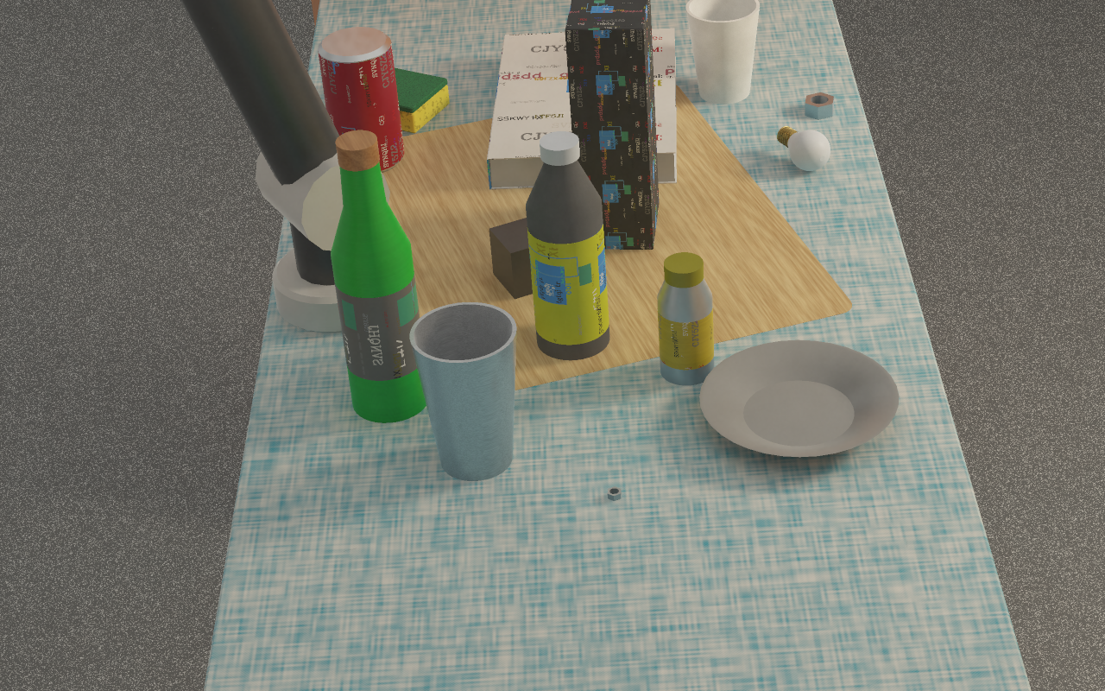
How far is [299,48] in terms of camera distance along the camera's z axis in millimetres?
3917

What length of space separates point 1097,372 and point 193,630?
1271mm

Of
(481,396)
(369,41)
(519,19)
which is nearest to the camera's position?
(481,396)

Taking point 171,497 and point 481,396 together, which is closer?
point 481,396

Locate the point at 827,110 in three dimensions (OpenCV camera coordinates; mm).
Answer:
(256, -218, 1983)

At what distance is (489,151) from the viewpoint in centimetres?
191.1

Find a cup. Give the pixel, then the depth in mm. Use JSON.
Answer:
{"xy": [469, 386], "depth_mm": 1511}

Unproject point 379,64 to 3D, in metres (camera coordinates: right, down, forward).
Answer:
(-0.154, -0.250, 1.895)

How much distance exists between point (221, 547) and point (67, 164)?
1.108m

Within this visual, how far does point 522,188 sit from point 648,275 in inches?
7.45

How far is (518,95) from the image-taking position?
1995 millimetres

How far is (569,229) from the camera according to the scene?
63.81 inches

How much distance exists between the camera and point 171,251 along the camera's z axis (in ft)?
11.010

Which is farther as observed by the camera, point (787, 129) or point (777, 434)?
point (787, 129)

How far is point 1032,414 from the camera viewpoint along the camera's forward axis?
2.866m

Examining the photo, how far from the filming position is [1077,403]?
2.878 meters

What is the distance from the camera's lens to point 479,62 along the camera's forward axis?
2.126 m

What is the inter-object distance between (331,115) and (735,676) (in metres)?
0.759

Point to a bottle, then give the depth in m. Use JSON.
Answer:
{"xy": [375, 288], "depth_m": 1.568}
